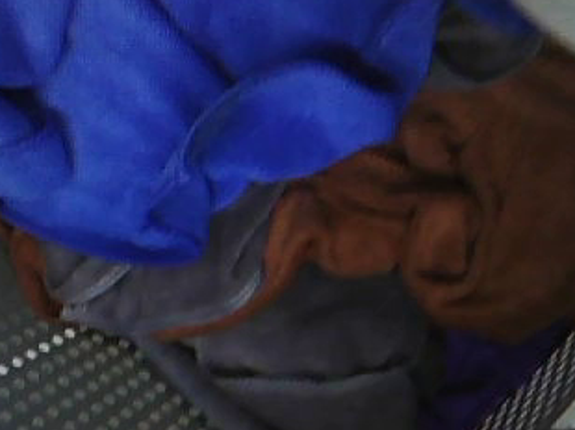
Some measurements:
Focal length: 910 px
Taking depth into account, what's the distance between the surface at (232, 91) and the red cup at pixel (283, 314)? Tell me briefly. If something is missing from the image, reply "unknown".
unknown
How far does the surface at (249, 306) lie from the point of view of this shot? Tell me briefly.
Around 403 millimeters.
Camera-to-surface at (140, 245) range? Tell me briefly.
410 millimeters, roughly.
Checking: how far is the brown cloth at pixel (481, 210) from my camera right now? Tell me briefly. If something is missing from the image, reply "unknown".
400 millimeters, roughly.
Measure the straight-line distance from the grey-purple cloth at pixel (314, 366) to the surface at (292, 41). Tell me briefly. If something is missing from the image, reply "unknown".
Approximately 142 millimeters.
